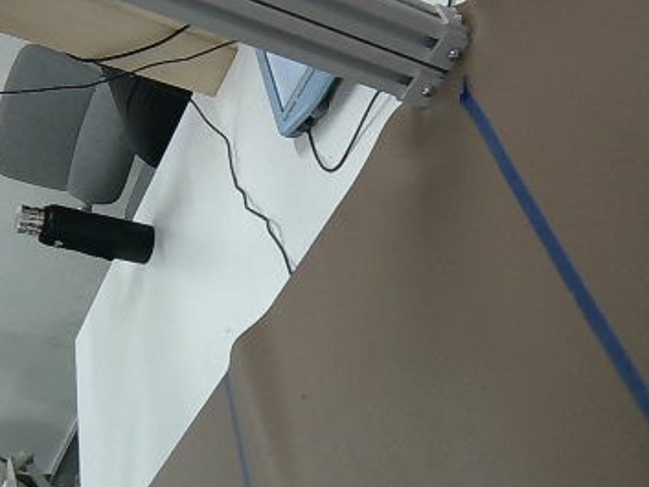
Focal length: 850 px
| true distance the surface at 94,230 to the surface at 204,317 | 0.32 m |
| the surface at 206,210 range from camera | 1.27 m |
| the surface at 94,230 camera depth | 1.41 m |
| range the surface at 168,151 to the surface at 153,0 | 0.98 m |
